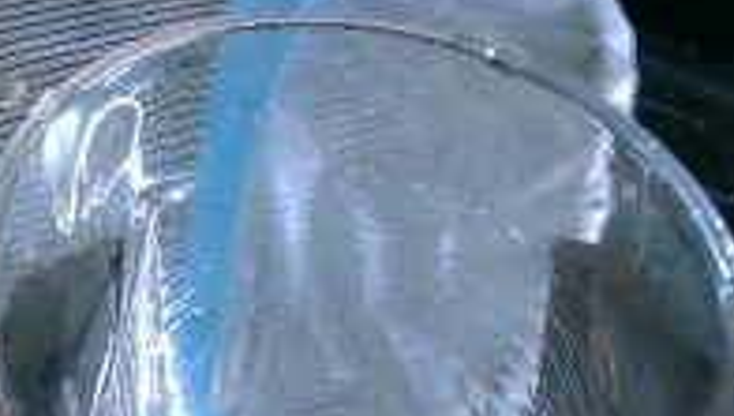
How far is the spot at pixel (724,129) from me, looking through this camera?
Estimated at 118.6 cm.
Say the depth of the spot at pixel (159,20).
Roughly 22.4 cm from the viewpoint.
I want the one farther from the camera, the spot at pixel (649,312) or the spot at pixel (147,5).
It would be the spot at pixel (147,5).
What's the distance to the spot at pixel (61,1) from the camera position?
The depth is 21.8 cm.
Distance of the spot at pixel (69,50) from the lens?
About 21.7 cm from the camera.
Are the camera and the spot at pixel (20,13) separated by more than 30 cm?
no
